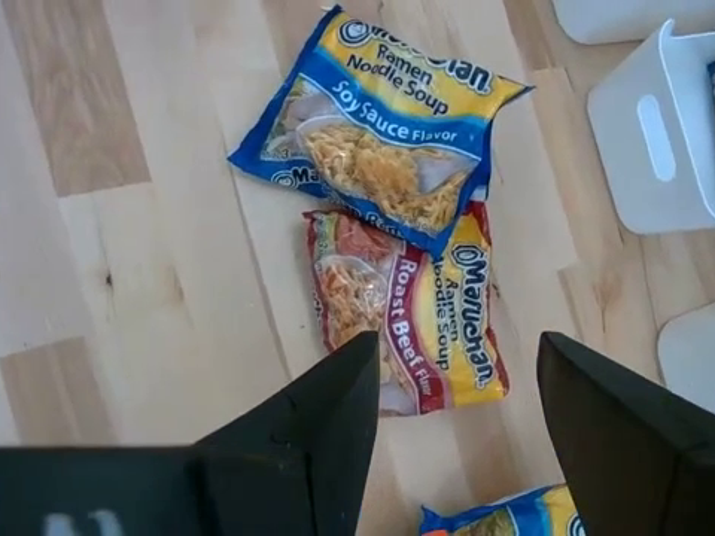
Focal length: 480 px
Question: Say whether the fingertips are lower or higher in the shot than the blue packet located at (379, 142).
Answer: In the shot, the fingertips appear lower than the blue packet located at (379, 142).

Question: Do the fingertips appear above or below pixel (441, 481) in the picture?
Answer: The fingertips appear above pixel (441, 481) in the picture.

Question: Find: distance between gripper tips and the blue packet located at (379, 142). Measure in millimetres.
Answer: 181 mm in a straight line.

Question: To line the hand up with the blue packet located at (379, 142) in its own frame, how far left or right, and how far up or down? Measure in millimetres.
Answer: Shift 31 mm to the left and 29 mm up.

